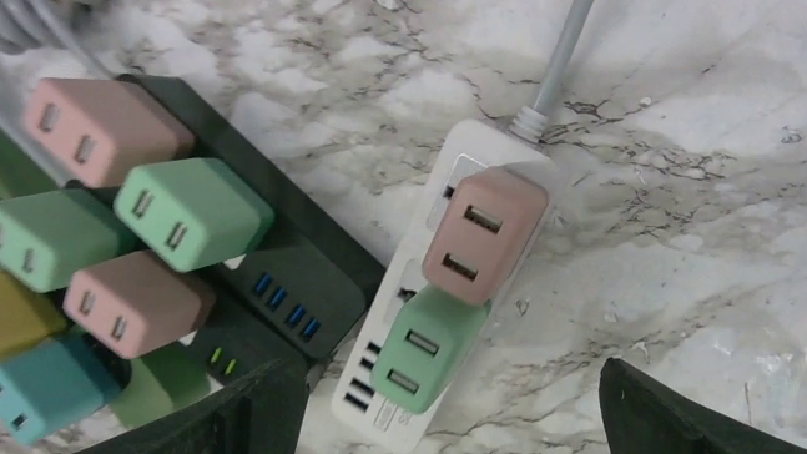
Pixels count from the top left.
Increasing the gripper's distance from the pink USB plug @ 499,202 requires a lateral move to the left.
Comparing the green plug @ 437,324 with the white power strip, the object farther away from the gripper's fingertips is the white power strip.
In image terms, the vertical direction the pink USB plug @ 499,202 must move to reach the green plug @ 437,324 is down.
